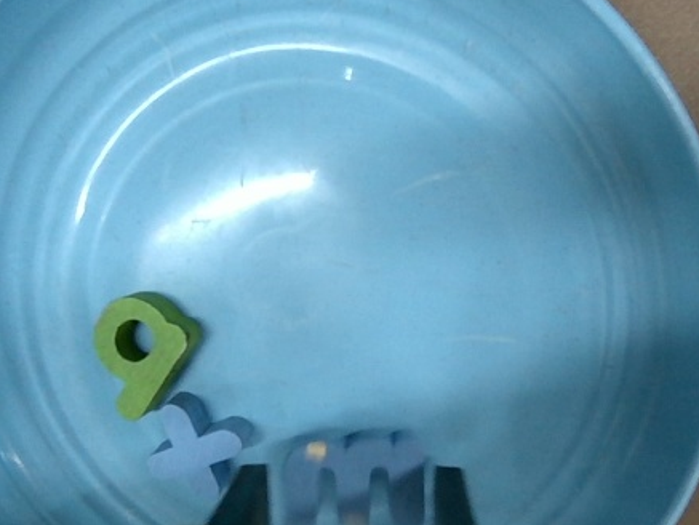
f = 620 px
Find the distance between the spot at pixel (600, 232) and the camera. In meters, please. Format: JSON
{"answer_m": 0.145}
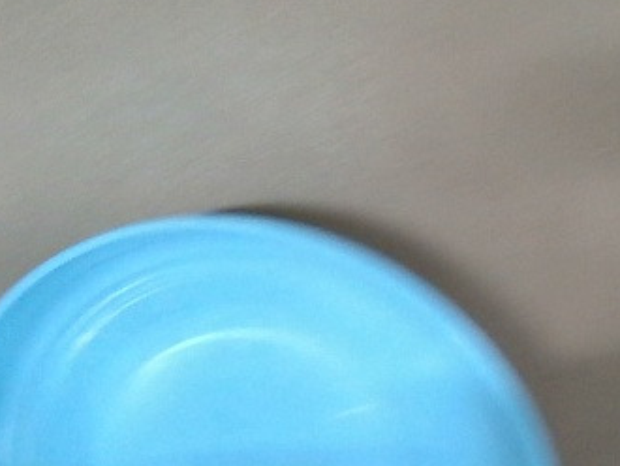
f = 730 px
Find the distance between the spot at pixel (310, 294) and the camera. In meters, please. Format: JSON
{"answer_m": 0.224}
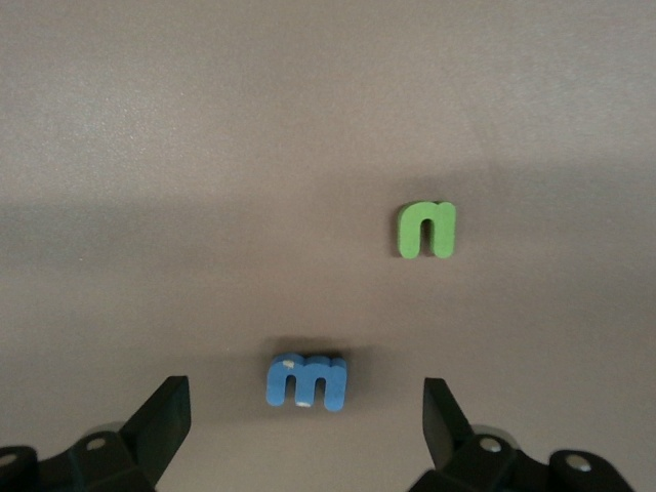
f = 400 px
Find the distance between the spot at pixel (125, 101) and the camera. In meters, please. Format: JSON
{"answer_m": 0.164}
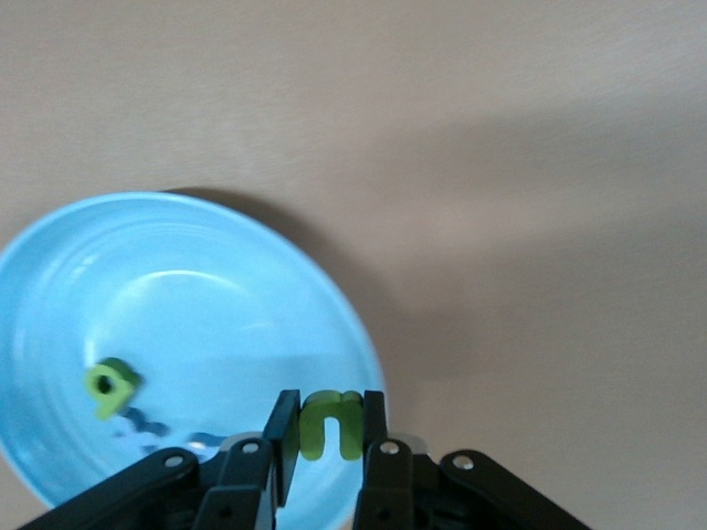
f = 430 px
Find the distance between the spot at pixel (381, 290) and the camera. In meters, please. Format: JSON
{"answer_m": 0.202}
